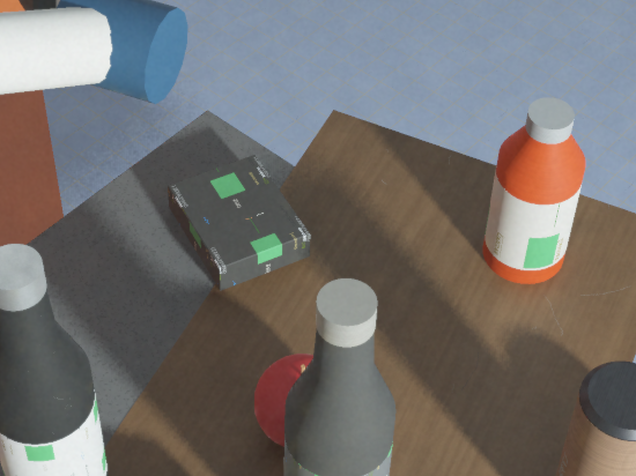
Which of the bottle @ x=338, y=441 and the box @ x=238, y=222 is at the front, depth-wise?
The bottle
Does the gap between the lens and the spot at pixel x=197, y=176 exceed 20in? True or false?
True
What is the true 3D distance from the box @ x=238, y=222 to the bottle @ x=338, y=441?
11.6in
